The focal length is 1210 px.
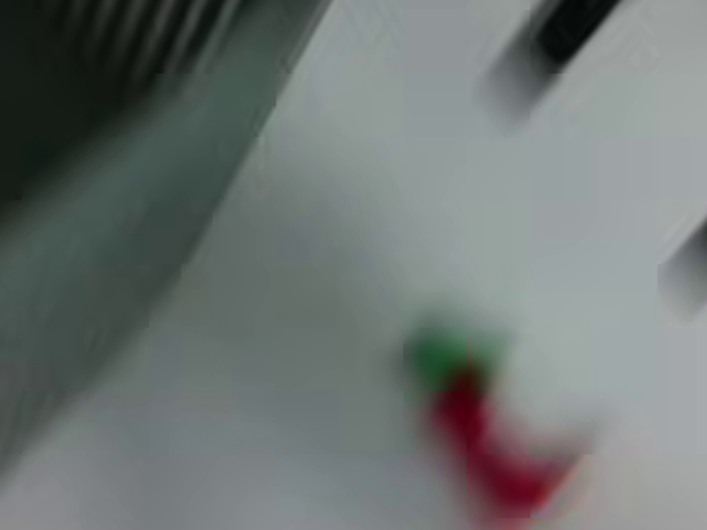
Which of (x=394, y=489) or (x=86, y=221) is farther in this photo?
(x=394, y=489)

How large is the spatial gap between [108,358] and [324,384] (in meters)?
0.071

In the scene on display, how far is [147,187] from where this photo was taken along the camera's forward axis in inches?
10.19

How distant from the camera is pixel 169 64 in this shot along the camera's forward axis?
1.370 ft

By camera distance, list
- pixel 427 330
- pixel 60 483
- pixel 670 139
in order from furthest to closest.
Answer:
pixel 670 139 > pixel 427 330 > pixel 60 483

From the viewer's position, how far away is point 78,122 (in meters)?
0.401

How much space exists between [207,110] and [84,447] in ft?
0.431

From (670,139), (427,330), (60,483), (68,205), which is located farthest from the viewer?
(670,139)

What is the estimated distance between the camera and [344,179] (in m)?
0.429

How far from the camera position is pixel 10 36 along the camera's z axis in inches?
16.00

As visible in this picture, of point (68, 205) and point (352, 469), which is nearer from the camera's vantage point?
point (68, 205)

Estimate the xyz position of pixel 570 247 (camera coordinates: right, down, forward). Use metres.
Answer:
(0.080, -0.006, 0.454)

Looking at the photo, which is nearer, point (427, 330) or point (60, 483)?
point (60, 483)

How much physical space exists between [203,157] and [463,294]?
156mm

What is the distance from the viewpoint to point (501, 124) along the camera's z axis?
470 mm

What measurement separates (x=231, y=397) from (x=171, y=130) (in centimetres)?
14.5

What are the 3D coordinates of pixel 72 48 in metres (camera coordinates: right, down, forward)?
(-0.097, -0.075, 0.414)

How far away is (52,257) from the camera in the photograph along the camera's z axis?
232mm

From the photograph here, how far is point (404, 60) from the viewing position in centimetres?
46.7

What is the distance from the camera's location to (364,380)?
0.393 m

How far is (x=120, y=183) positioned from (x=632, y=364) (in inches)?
9.98

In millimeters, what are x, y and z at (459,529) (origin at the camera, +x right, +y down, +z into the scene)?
(33, 83, 380)

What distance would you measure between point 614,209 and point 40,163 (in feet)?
0.713
